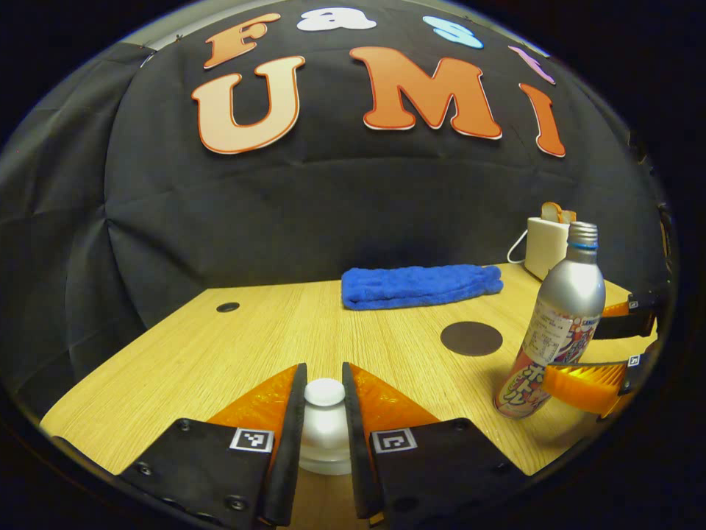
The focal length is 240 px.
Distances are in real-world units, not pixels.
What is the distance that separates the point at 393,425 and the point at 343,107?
60.7cm

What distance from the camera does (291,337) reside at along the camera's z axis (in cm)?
36.0

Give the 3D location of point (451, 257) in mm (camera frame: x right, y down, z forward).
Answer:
(267, -25, 600)

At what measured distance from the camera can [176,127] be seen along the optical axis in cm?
39.0

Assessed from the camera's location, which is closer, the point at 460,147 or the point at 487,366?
the point at 487,366

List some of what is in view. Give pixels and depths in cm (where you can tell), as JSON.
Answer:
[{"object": "dark round coaster", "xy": [471, 338], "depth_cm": 30.4}, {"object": "water bottle", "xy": [554, 324]}, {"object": "white teacup lid", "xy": [325, 427], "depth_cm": 8.9}, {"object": "folded blue towel", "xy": [422, 285], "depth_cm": 47.4}]

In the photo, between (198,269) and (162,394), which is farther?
(198,269)

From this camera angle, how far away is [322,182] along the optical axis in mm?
516

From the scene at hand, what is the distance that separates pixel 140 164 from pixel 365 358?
75.8 centimetres

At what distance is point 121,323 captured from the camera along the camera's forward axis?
0.404 metres

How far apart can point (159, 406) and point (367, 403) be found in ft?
0.851

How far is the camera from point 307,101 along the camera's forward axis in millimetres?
424

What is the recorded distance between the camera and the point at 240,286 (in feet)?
2.039

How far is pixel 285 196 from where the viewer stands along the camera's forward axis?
0.528 meters

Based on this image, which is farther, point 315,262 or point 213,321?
point 315,262

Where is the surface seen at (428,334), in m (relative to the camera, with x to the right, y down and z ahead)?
(0.119, 0.119, 0.337)

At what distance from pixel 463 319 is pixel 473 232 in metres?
0.310

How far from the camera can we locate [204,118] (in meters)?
0.404
